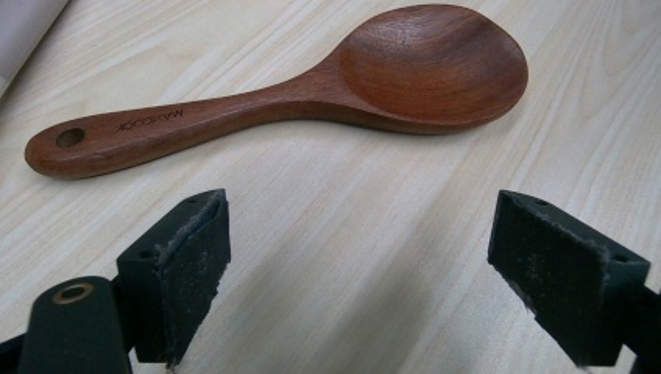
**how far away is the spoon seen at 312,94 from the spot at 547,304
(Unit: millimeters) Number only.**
110

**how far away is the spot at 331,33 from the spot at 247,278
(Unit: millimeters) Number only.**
133

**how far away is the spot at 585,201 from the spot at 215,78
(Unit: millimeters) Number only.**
174

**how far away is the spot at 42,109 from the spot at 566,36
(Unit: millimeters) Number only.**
271

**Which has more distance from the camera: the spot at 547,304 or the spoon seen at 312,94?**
spoon seen at 312,94

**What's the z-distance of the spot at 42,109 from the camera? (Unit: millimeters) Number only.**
145

